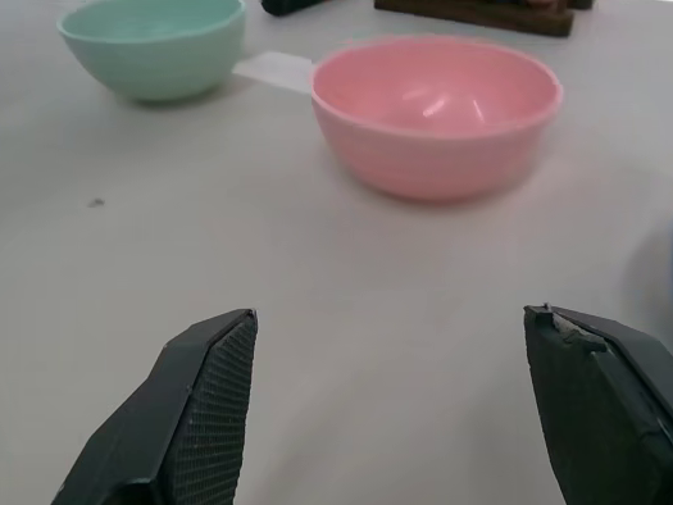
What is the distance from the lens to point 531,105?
28.8 cm

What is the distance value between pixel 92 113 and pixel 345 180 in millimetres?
210

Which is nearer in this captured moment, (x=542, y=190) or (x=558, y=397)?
(x=558, y=397)

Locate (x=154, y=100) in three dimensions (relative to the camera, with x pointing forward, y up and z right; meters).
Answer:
(0.371, 0.110, -0.132)

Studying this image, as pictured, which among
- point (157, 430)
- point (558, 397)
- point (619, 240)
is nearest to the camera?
point (157, 430)

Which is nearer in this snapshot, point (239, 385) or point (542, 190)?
point (239, 385)

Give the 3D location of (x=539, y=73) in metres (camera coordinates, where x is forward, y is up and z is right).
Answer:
(0.286, 0.102, 0.115)

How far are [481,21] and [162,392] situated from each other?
0.537m

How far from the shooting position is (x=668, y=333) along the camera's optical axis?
19.6 cm

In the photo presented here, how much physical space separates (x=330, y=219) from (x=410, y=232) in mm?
43

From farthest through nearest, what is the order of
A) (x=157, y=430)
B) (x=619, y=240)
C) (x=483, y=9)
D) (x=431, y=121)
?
(x=483, y=9), (x=431, y=121), (x=619, y=240), (x=157, y=430)

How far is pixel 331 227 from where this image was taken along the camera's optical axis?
260mm

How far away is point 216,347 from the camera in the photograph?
0.078 meters

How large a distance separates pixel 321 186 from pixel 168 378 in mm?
226

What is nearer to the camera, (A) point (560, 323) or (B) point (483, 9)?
(A) point (560, 323)

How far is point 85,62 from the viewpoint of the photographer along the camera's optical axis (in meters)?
0.349

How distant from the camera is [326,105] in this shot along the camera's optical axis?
250 mm

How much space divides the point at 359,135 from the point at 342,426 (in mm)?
139

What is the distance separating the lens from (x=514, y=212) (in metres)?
0.265

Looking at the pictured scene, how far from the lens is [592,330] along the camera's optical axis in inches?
3.08

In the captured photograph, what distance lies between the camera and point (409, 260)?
239mm

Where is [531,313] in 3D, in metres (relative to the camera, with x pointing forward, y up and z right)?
(0.097, -0.012, 0.038)

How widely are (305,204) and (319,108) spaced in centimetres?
5.1
